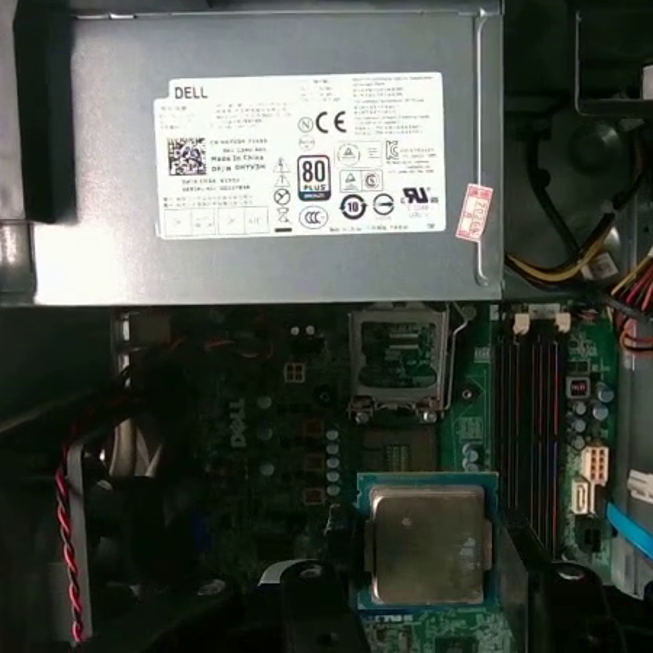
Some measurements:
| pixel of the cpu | [427, 543] |
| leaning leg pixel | No leaning leg in view. |
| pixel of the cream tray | No cream tray visible. |
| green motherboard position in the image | [274, 405] |
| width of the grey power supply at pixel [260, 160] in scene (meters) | 0.078 |
